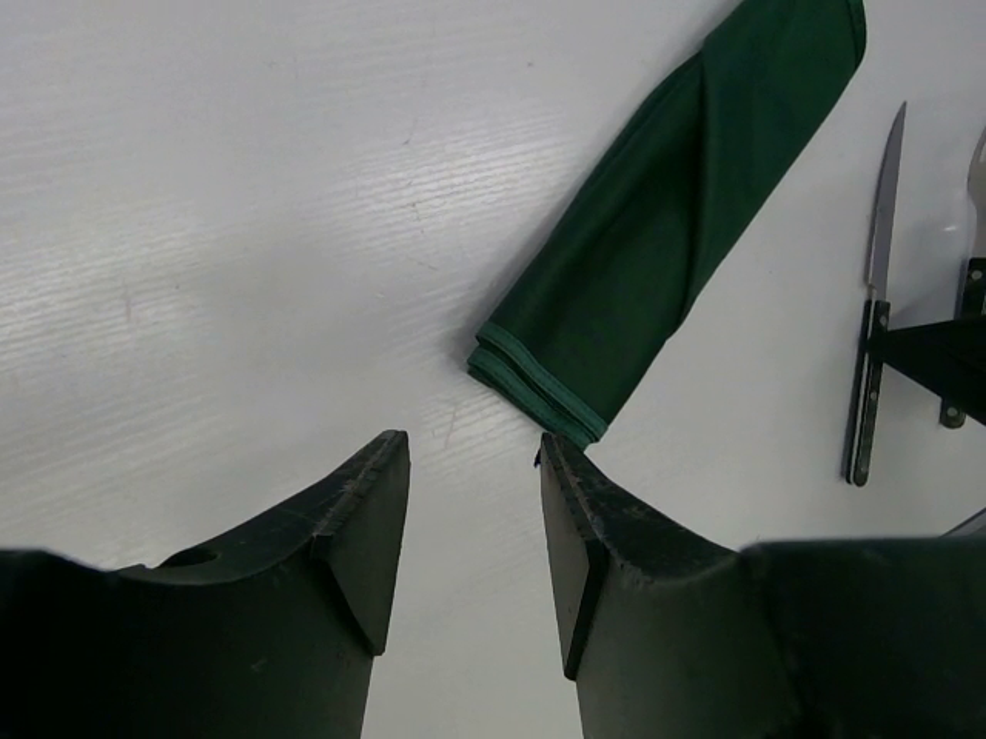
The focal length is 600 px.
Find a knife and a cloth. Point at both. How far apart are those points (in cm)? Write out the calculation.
Knife: at (878, 265), depth ≈ 36.9 cm
Cloth: at (683, 180), depth ≈ 28.6 cm
Difference across the image ≈ 15.0 cm
Depth difference = 36.9 − 28.6 = 8.3 cm
Straight-line distance = √(difference across the image² + depth difference²) = √(15.0² + 8.3²) = 17.1 cm
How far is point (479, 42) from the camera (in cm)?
25.9
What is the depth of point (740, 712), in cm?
3.8
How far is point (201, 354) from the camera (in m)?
0.233
